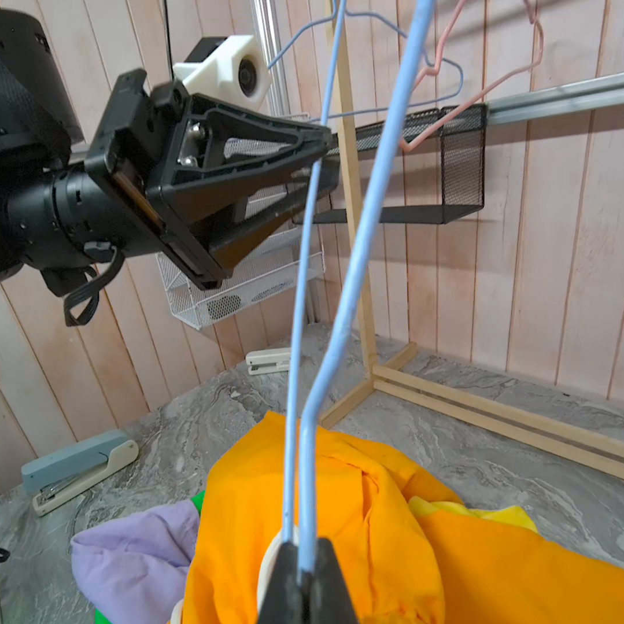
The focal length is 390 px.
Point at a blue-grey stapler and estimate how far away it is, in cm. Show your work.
Position in the image: (70, 471)
Endpoints: (68, 446), (91, 486)
Size in the image = sqrt((91 - 68)**2 + (486 - 446)**2) = 46 px
True size ~ 6.5 cm
Distance from the camera = focal length * true size / size in the image = 390 * 6.5 / 46 = 55.1 cm
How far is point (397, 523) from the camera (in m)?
0.224
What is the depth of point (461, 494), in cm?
45.8
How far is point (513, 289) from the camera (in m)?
0.632
